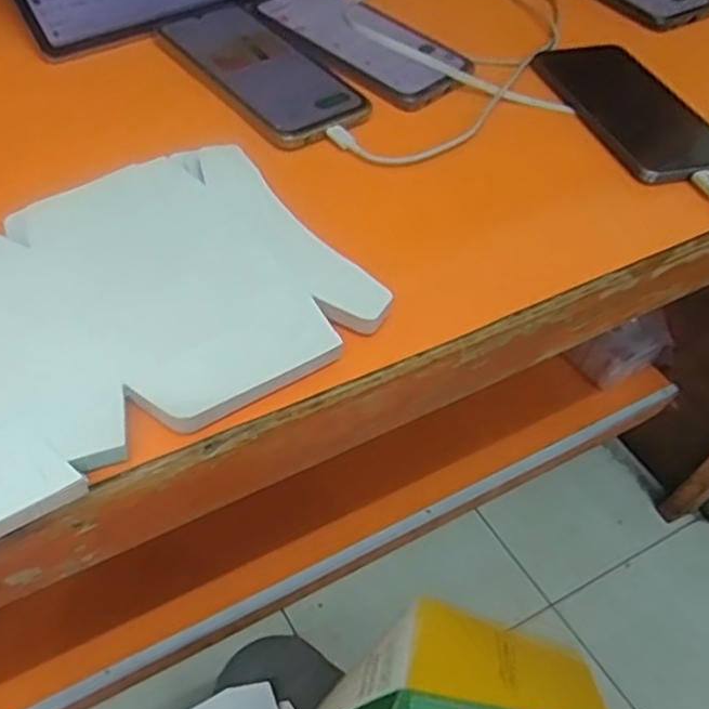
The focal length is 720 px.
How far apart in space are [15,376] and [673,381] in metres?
1.129

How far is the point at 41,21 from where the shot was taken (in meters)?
0.507

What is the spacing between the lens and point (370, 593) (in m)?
1.110

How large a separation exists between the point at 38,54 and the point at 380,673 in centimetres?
47.1

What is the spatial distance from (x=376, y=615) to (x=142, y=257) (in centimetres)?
87.8

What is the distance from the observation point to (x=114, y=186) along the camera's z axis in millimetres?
412

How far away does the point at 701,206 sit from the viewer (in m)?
0.488

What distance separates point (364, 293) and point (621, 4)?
1.425 ft

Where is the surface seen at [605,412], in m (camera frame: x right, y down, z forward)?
(0.402, 0.102, 1.231)

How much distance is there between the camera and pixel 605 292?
1.470 ft

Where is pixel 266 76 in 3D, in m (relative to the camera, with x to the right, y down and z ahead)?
(-0.065, -0.193, 0.512)

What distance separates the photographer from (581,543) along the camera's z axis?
1.233m

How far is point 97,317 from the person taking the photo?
34.5 cm

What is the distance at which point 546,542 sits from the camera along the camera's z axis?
48.25 inches

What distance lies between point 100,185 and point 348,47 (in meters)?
0.233

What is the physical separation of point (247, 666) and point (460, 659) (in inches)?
11.82

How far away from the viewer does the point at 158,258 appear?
1.230 ft

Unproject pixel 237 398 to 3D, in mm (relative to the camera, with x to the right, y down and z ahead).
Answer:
(-57, 22, 332)
